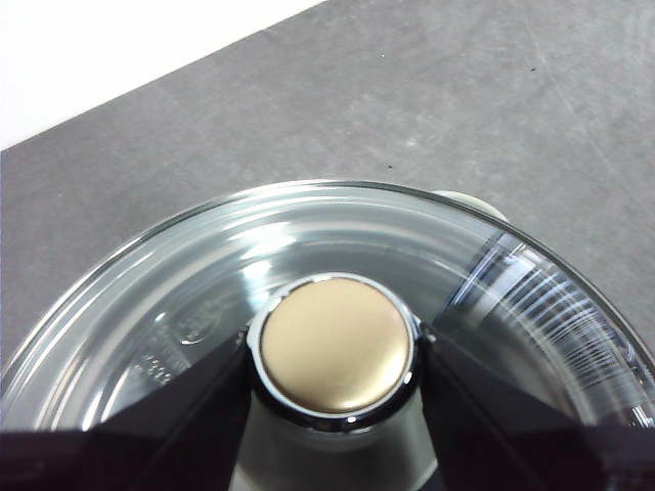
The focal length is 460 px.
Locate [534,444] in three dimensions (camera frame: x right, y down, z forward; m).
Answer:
(0.029, 0.029, 0.068)

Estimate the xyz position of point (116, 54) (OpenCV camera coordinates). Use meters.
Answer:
(-0.239, -0.209, 0.509)

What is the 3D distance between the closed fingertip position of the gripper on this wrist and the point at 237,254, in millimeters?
76

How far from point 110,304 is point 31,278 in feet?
0.96

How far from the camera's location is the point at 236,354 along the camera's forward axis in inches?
4.30

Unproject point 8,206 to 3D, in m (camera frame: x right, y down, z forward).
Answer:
(-0.316, -0.039, 0.451)

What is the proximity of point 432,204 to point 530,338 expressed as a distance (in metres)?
0.07

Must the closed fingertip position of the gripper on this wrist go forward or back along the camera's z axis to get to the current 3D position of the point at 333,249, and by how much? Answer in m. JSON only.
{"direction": "forward", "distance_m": 0.065}

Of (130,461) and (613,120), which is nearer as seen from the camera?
(130,461)

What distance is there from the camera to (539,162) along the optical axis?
438mm

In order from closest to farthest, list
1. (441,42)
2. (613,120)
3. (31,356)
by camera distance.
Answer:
1. (31,356)
2. (613,120)
3. (441,42)

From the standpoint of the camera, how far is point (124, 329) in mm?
171

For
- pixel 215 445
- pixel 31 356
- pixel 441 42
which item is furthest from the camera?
pixel 441 42

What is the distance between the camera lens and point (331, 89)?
51.7cm

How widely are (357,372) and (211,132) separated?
1.416 ft

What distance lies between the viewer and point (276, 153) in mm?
462

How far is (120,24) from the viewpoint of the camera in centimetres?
49.3

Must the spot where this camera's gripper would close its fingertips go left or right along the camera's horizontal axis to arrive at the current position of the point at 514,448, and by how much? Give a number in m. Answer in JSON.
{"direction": "right", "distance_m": 0.028}

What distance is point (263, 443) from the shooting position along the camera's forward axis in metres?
0.12

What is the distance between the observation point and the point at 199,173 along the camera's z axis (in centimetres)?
45.2

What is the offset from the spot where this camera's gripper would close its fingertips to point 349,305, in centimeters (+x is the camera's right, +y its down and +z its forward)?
(0.4, -1.2, -1.9)

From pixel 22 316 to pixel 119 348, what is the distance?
0.28 m

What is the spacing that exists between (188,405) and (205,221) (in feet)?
0.38

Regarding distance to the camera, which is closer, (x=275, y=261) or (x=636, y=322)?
(x=275, y=261)

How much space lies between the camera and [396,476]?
0.396 feet

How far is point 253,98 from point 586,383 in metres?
0.45

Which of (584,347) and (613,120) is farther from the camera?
(613,120)
